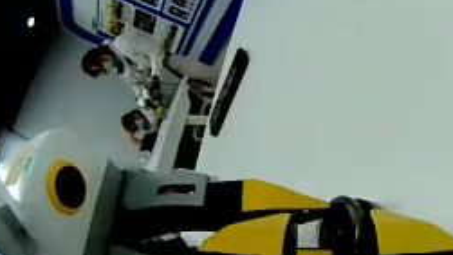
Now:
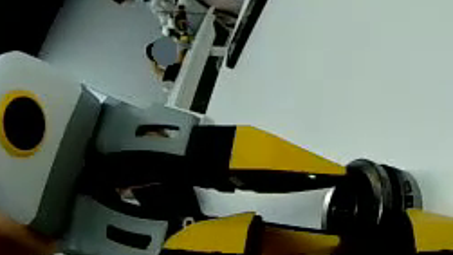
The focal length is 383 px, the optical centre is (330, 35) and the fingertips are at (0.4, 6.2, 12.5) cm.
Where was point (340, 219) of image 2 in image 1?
[329, 240]
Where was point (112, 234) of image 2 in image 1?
out of view
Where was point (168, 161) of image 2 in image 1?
[190, 212]
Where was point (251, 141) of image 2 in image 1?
[257, 190]
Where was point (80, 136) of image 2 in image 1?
[109, 197]
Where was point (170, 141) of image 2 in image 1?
[189, 196]
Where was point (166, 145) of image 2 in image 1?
[187, 199]
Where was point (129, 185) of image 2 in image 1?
[156, 234]
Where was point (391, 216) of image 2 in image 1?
[364, 236]
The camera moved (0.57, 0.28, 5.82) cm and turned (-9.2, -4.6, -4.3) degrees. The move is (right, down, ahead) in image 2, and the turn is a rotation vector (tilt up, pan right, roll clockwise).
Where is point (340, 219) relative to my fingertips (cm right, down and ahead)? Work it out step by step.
Match in image 1: (329, 240)
Lens distortion: too large to triangulate
Estimated depth: about 13.4 cm
Right of the camera: about 0.4 cm
Down from the camera: about 7.0 cm
Offset = (right, down, depth) - fingertips = (0.4, 7.0, 13.4) - (0.4, 6.2, 12.5) = (0.0, 0.8, 0.9) cm
Between the fingers? maybe
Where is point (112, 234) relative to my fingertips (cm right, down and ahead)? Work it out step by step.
Match in image 1: out of view, so can't triangulate
Estimated depth: about 13.2 cm
Right of the camera: about -9.6 cm
Down from the camera: about 8.7 cm
Offset = (right, down, depth) - fingertips = (-9.6, 8.7, 13.2) - (0.4, 6.2, 12.5) = (-10.0, 2.5, 0.7) cm
Between the fingers? no
